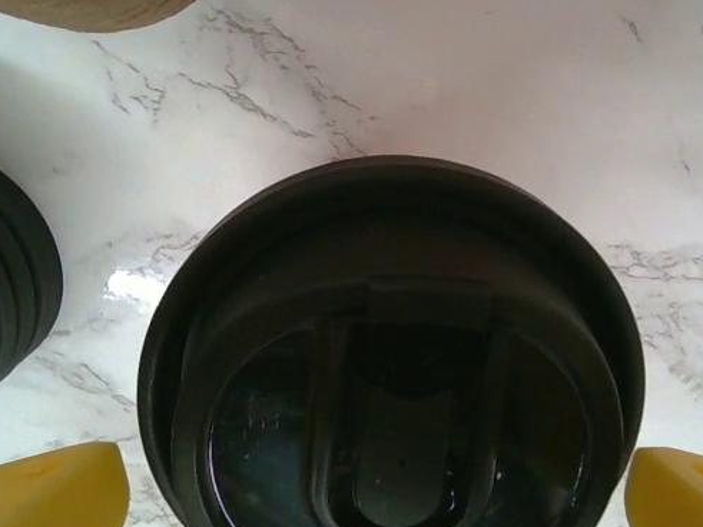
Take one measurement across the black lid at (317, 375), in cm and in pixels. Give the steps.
True size ≈ 9.2 cm
Endpoints: (141, 375), (642, 375)
Size in the image = 642 - 141 = 501 px
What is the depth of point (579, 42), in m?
0.185
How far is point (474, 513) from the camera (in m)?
0.089
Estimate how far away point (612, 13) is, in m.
0.182
